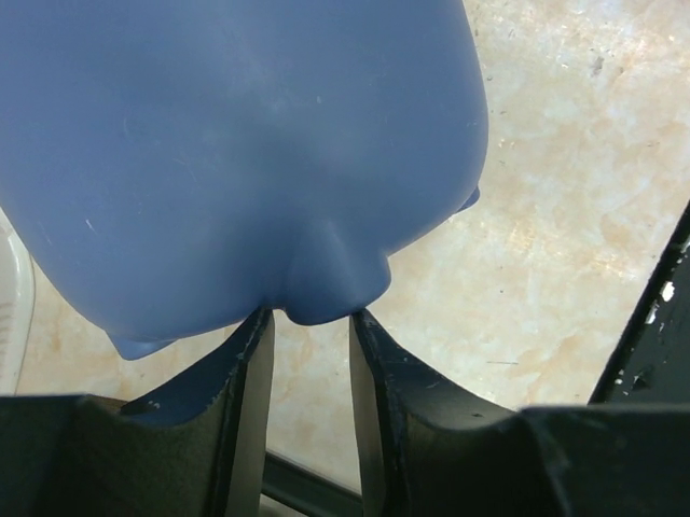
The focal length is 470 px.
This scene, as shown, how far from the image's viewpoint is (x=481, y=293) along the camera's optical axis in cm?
31.7

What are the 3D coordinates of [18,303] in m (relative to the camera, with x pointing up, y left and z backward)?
(-0.038, 0.274, -0.368)

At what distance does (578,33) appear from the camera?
0.28m

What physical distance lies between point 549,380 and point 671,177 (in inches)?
5.71

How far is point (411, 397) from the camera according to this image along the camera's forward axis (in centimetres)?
7.8

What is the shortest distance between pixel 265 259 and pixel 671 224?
27.4 centimetres

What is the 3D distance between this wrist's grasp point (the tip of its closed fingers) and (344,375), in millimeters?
203

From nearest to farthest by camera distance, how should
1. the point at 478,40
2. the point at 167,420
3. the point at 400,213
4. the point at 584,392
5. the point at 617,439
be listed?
the point at 617,439, the point at 167,420, the point at 400,213, the point at 478,40, the point at 584,392

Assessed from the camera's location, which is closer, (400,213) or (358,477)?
(400,213)

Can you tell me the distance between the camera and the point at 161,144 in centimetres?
11.4

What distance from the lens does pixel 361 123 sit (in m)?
0.13

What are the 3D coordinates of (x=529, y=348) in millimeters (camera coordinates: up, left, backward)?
(-60, -122, -317)

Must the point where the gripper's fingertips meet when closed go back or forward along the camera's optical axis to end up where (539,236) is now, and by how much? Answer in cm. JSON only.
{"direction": "forward", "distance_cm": 15.7}

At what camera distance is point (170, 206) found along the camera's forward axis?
0.12 meters

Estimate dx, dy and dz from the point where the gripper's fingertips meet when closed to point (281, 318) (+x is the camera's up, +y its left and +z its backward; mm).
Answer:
(-25, 36, -193)

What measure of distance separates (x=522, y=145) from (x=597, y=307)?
11.3 centimetres

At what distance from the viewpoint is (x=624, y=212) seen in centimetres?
29.6

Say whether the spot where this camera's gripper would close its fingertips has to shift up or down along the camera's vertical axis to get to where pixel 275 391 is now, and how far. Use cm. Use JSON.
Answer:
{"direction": "down", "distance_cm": 8.2}

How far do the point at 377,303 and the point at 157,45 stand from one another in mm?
246

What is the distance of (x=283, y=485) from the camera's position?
34.1cm

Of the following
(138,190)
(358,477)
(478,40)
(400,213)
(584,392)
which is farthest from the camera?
(358,477)

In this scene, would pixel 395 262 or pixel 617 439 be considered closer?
pixel 617 439

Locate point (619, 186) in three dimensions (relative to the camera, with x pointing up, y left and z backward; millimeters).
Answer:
(44, -166, -294)

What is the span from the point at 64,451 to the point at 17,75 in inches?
4.54

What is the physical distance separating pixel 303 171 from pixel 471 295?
0.22 m

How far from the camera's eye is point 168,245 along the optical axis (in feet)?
0.40

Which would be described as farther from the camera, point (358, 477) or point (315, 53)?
point (358, 477)
